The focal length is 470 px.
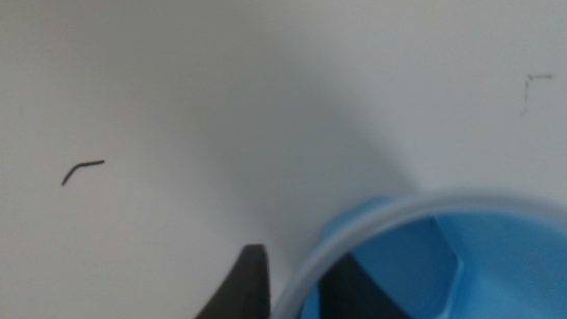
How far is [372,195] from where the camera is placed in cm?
14.7

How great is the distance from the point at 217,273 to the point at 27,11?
0.10 meters

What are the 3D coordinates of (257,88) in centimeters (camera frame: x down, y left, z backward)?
(-2.3, 0.8, -14.8)

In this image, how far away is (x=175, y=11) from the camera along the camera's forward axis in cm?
14.9

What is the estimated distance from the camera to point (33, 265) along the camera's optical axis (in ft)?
0.50

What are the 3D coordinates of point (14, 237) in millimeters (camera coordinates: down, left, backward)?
(25, 87, -152)

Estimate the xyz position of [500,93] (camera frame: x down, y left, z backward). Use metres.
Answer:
(-0.021, -0.068, -0.145)

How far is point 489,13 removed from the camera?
0.14 meters

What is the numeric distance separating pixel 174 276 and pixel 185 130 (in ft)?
0.15

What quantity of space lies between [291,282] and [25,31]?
11.7cm

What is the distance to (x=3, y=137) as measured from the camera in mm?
152

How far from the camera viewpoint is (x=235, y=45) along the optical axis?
148 mm

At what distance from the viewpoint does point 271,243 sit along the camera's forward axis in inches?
5.86

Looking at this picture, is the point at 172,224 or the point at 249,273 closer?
the point at 249,273

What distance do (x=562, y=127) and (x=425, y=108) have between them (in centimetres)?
4.3

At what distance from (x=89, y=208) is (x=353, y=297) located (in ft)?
0.33

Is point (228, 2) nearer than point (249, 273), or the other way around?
point (249, 273)

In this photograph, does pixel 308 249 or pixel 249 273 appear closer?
pixel 249 273

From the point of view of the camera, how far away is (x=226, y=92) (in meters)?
0.15

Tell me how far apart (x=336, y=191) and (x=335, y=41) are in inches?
1.85

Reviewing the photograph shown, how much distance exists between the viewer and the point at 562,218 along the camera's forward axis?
0.477 feet
